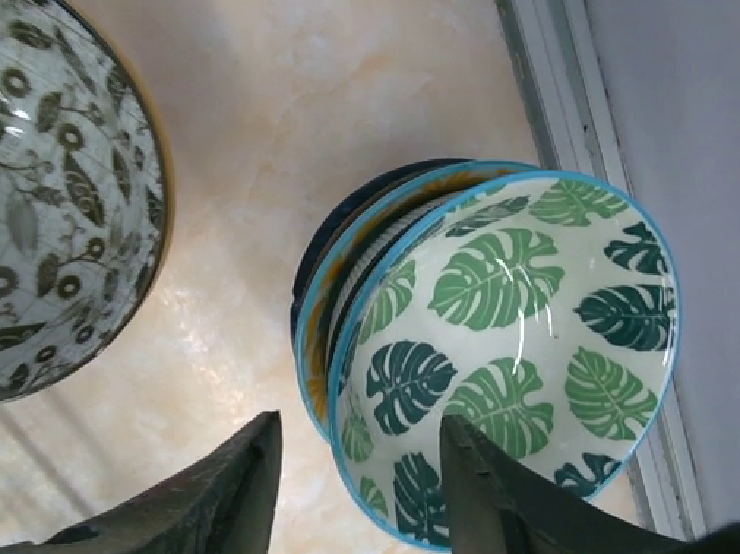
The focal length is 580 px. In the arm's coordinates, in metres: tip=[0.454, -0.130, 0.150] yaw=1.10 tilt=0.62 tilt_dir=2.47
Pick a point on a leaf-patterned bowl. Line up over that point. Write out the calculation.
Leaf-patterned bowl: at (527, 300)
Spot straight below the gripper: (353, 390)
Gap right in the image ≈ 0.069 m
Gap up in the image ≈ 0.016 m
Image right, in the arm's axes = (cos(yaw), sin(yaw)) = (cos(1.10), sin(1.10)) = (0.454, 0.891)
Image up, in the arm's axes = (-sin(yaw), cos(yaw)) = (-0.891, 0.454)
Move = gap right × image right + gap up × image up = 0.069 × (0.454, 0.891) + 0.016 × (-0.891, 0.454) = (0.017, 0.069) m
Target = tip + move = (0.454, -0.130) + (0.017, 0.069) = (0.471, -0.061) m
Distance to move = √(0.017² + 0.069²) = 0.071 m
Lined up already (within 0.02 m)? 0.071 ≥ 0.02, so no
